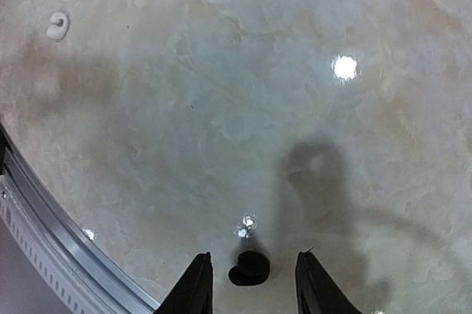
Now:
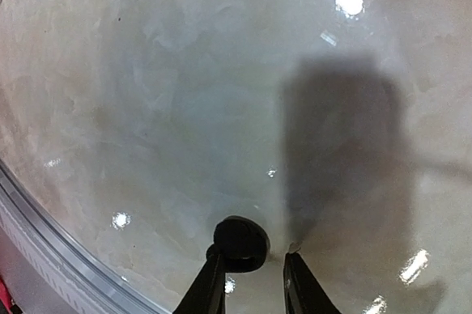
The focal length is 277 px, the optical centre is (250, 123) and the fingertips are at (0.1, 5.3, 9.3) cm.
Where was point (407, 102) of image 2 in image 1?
[365, 196]
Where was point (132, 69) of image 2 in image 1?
[197, 144]
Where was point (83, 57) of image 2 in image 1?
[154, 122]
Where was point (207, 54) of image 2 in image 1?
[254, 150]
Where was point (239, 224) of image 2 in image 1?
[254, 254]
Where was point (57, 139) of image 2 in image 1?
[111, 173]
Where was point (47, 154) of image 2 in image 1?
[95, 181]
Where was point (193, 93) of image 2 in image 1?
[239, 170]
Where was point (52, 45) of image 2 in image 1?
[121, 101]
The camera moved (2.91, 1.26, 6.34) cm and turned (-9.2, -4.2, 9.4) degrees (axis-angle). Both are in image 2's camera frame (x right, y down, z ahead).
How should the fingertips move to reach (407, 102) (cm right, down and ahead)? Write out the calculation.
Same point in image 1: (365, 196)
Lens distortion: too large to triangulate
Estimated depth ≈ 7.5 cm
Right of the camera ≈ 4.8 cm
Down from the camera ≈ -0.6 cm
Offset = (right, down, depth) - fingertips = (4.8, -0.6, 7.5) - (0.1, 5.3, 9.3) = (4.7, -5.9, -1.8) cm
If I closed now, would that point be between the fingertips? no
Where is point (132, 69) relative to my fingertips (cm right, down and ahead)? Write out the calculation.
Same point in image 1: (197, 144)
Lens distortion: too large to triangulate
Estimated depth ≈ 10.7 cm
Right of the camera ≈ -4.9 cm
Down from the camera ≈ -2.3 cm
Offset = (right, down, depth) - fingertips = (-4.9, -2.3, 10.7) - (0.1, 5.3, 9.3) = (-5.0, -7.6, 1.4) cm
If I closed now, would that point be between the fingertips? no
